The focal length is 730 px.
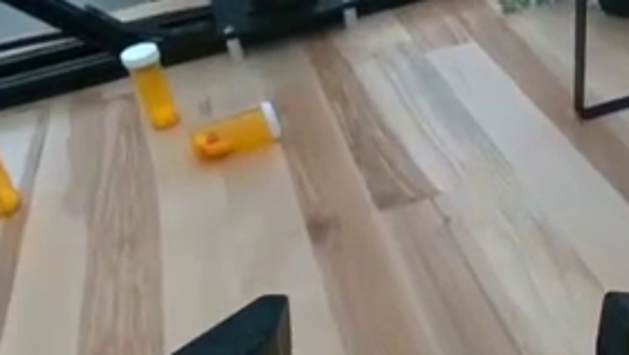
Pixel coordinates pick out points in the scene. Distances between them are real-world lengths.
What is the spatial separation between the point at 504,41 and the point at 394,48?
9.2 centimetres

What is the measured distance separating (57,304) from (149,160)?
5.78 inches

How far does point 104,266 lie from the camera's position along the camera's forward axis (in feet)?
1.474

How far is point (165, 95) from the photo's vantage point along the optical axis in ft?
1.875

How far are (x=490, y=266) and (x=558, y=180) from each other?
0.083m

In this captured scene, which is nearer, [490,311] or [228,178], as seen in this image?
[490,311]

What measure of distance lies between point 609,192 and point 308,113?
23.5 cm

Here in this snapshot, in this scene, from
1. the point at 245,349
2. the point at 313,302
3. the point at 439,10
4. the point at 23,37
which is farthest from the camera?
the point at 23,37

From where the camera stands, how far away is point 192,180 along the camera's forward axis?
1.667 ft

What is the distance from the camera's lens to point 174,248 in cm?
44.9

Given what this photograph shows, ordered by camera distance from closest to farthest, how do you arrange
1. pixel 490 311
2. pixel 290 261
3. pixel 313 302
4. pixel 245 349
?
1. pixel 245 349
2. pixel 490 311
3. pixel 313 302
4. pixel 290 261

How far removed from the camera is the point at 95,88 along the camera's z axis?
2.206 feet

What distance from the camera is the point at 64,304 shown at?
42.6 cm

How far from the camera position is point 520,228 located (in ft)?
1.297

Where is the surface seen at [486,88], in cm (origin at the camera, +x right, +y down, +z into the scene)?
(12.7, -6.5, 52.8)

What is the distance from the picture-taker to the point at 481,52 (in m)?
0.576

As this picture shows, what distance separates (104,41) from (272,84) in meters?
0.165

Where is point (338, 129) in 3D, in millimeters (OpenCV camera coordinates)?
(18, -34, 526)

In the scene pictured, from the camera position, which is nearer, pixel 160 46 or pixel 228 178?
pixel 228 178

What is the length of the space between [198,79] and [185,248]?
0.766 ft

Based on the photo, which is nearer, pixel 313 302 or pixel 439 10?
pixel 313 302

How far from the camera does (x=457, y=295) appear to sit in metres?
0.364

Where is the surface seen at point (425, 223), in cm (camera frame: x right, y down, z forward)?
(6.5, 2.7, 41.7)
